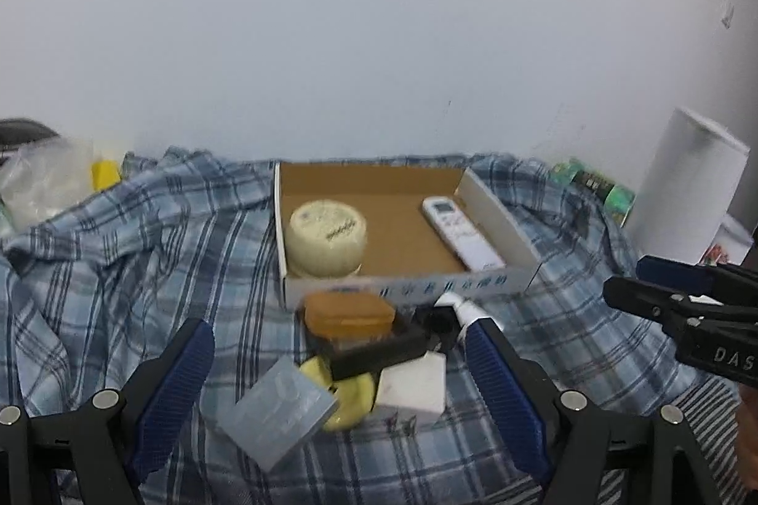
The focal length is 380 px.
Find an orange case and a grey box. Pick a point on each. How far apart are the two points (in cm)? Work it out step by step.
Orange case: pixel (350, 316), depth ≈ 24.7 cm
Grey box: pixel (279, 411), depth ≈ 20.3 cm
Difference across the image ≈ 6.5 cm
Depth difference = 24.7 − 20.3 = 4.4 cm
Total distance = √(difference across the image² + depth difference²) = √(6.5² + 4.4²) = 7.8 cm
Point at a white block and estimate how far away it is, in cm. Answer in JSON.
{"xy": [414, 384], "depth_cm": 23.3}
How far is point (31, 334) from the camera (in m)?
0.19
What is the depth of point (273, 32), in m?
0.41
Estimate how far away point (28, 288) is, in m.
0.22
